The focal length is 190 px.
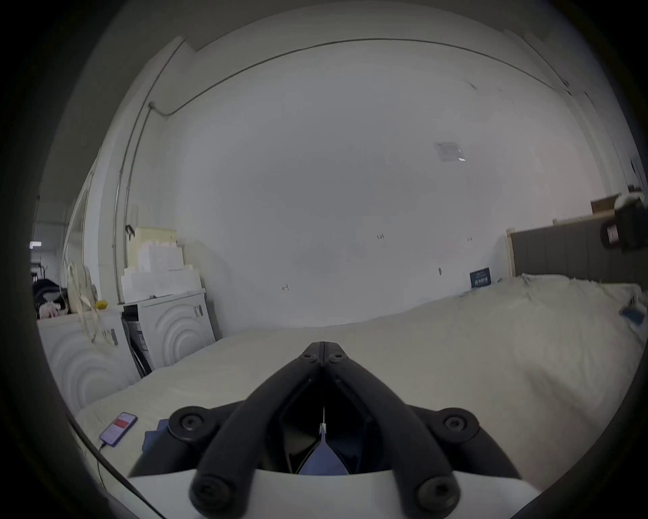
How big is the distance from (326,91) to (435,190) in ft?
3.73

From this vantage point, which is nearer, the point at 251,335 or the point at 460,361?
the point at 460,361

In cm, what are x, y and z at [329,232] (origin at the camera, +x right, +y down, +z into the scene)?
(3.0, -16.6, 114.2)

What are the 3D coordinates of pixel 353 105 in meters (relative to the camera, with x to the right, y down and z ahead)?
(0.216, -1.143, 1.106)

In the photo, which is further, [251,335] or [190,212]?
[190,212]

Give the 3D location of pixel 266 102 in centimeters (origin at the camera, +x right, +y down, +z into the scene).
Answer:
(-48.5, -132.6, 121.0)

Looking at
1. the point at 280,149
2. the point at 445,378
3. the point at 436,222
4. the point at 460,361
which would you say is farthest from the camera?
the point at 280,149

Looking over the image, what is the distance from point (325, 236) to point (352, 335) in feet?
1.93

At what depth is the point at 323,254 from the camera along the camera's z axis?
1.15 metres

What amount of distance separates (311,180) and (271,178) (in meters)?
0.28

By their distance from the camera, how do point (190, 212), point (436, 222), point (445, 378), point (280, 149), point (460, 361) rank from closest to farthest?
point (445, 378), point (460, 361), point (436, 222), point (280, 149), point (190, 212)

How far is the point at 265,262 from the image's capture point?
47.69 inches

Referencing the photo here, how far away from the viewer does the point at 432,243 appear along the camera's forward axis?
3.437 ft

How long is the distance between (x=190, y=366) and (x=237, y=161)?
4.510 feet

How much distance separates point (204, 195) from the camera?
1.30 metres

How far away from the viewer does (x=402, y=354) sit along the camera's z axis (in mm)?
556

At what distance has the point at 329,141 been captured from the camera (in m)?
1.14

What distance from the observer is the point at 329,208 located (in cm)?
114.1

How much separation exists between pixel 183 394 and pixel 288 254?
3.089 ft

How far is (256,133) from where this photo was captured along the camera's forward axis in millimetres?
1219

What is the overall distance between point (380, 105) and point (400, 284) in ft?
4.22

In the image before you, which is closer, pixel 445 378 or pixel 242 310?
pixel 445 378

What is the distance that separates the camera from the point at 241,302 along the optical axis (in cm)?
124.7
